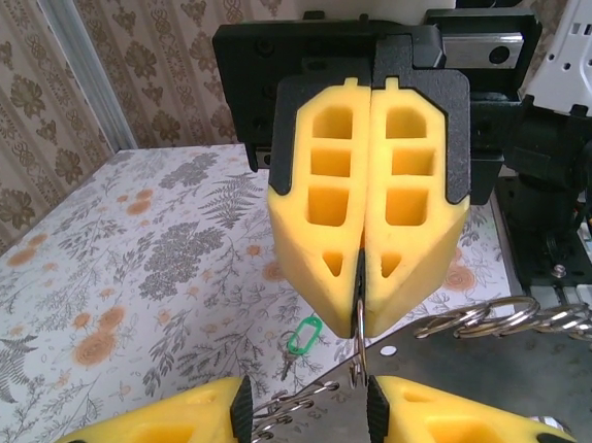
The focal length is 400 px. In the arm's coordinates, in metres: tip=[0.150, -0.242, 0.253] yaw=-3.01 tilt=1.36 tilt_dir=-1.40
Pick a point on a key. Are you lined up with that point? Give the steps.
Key: pixel (304, 336)
Where the gripper would land if lowered vertically: below the image
Offset right in the image ≈ -0.042 m
Offset up in the image ≈ 0.212 m
Image right, in the arm's axes = (cos(yaw), sin(yaw)) = (cos(-3.01), sin(-3.01)) = (-0.991, -0.131)
Image up, in the arm's axes = (-sin(yaw), cos(yaw)) = (0.131, -0.991)
Move = offset right × image right + offset up × image up = -0.042 × (-0.991, -0.131) + 0.212 × (0.131, -0.991) = (0.069, -0.205) m
New position = tip + move = (0.150, -0.242) + (0.069, -0.205) = (0.219, -0.447) m
Distance to move = √(0.069² + (-0.205)²) = 0.216 m
Lined up (within 0.02 m)? 0.216 ≥ 0.02, so no
